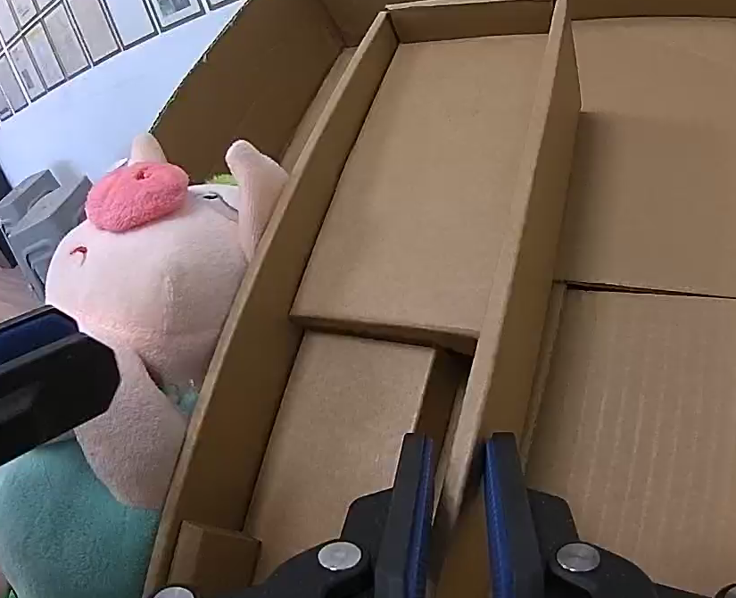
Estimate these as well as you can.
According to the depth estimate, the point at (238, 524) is 14.8 centimeters from the camera.
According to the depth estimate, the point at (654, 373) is 14.9 centimeters from the camera.
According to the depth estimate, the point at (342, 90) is 18.3 centimeters from the camera.
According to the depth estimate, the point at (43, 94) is 212.0 centimeters from the camera.
